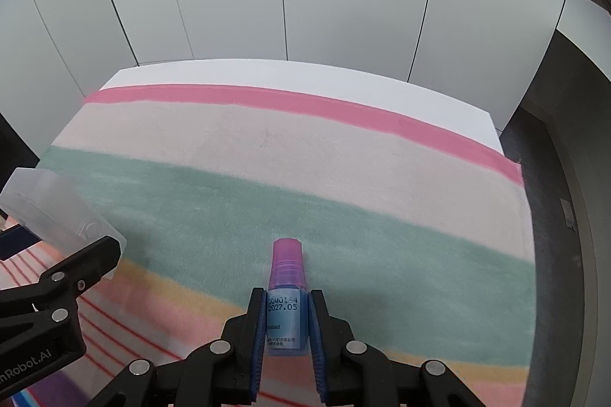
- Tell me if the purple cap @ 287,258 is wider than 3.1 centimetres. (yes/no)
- No.
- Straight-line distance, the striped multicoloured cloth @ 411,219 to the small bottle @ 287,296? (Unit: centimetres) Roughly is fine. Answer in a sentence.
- The direct distance between the striped multicoloured cloth @ 411,219 and the small bottle @ 287,296 works out to 11 centimetres.
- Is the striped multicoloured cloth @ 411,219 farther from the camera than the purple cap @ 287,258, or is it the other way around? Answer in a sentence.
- Comparing the purple cap @ 287,258 and the striped multicoloured cloth @ 411,219, the more distant object is the striped multicoloured cloth.
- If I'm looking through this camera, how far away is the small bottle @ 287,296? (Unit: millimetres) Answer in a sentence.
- From the lens, the small bottle @ 287,296 is about 109 millimetres away.
